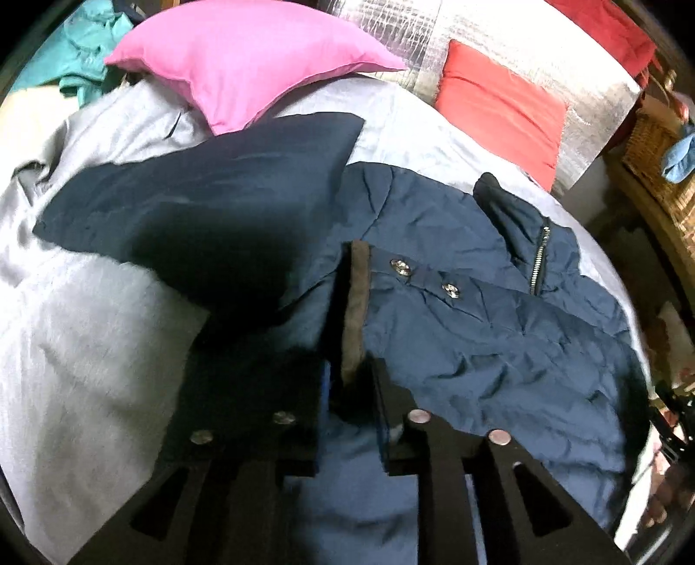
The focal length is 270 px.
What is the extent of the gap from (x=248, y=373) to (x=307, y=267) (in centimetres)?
6.3

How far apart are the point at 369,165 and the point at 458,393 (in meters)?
0.222

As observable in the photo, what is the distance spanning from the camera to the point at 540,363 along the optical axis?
160mm

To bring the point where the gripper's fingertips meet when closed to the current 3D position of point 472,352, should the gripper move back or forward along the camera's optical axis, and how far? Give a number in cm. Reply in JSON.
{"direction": "forward", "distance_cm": 2.4}

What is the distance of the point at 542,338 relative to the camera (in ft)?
0.576

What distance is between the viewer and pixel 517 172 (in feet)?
1.526

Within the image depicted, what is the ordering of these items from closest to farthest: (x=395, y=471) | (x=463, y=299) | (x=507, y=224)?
(x=395, y=471)
(x=463, y=299)
(x=507, y=224)

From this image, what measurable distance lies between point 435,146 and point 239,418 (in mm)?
434

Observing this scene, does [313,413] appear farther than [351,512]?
No

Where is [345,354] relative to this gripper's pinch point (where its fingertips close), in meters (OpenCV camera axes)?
(-0.001, -0.008, -0.008)

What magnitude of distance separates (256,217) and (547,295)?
0.917 ft

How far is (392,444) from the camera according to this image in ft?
0.225

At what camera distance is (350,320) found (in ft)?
0.424

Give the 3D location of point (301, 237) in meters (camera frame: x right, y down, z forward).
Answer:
(-0.022, -0.029, 0.125)

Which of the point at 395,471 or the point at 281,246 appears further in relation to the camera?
the point at 281,246

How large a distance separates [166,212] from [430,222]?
0.205 m

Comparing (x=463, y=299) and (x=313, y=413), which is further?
(x=463, y=299)

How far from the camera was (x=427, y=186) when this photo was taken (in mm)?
247

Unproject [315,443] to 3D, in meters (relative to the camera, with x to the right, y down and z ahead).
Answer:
(-0.009, 0.040, 0.066)

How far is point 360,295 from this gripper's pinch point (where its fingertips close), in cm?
3.7

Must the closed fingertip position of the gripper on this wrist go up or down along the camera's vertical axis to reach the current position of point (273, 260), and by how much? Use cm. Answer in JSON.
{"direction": "up", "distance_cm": 5.2}

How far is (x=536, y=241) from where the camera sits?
0.746 ft

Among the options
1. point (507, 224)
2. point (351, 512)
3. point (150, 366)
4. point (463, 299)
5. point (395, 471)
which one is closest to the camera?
point (395, 471)

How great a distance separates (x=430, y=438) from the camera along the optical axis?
64mm

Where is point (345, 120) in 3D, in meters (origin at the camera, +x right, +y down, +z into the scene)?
(-0.002, -0.125, 0.158)

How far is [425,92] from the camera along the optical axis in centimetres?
61.8

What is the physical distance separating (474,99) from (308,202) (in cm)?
66.3
